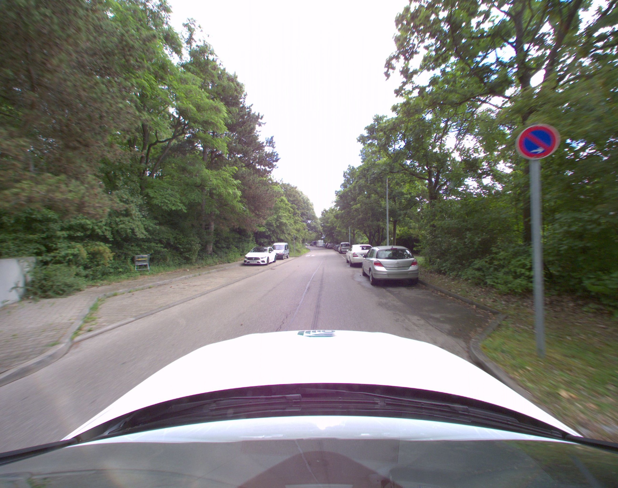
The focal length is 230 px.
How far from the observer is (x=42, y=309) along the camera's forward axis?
16.6 ft

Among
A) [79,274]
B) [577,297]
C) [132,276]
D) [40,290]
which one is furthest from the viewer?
[132,276]

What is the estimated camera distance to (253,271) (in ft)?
43.9

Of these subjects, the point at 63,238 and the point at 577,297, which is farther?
the point at 63,238

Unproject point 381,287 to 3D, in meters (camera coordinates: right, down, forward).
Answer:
(2.39, 1.54, 8.08)

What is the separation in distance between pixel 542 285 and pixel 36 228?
1468cm

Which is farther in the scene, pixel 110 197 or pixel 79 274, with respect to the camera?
pixel 79 274

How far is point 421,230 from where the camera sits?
1064cm

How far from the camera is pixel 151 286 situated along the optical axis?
337 inches

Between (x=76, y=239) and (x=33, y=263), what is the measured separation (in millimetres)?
2201

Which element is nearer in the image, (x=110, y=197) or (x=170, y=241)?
(x=110, y=197)

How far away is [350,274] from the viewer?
11.6 meters

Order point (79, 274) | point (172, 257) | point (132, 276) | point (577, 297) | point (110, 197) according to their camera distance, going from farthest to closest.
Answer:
point (172, 257)
point (132, 276)
point (79, 274)
point (110, 197)
point (577, 297)

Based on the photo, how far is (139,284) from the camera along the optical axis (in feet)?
27.1

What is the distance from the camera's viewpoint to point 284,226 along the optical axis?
3141cm

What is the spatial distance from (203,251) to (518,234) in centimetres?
1832

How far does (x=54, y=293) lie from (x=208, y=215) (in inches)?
383

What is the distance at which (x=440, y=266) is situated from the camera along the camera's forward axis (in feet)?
30.0

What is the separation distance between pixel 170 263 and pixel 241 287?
7.54 m

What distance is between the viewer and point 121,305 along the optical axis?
5848mm

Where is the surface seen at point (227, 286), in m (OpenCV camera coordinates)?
(-3.29, 1.65, 8.84)

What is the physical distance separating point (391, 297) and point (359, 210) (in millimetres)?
14585

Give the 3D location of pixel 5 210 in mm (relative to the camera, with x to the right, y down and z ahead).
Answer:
(-9555, -986, 7180)
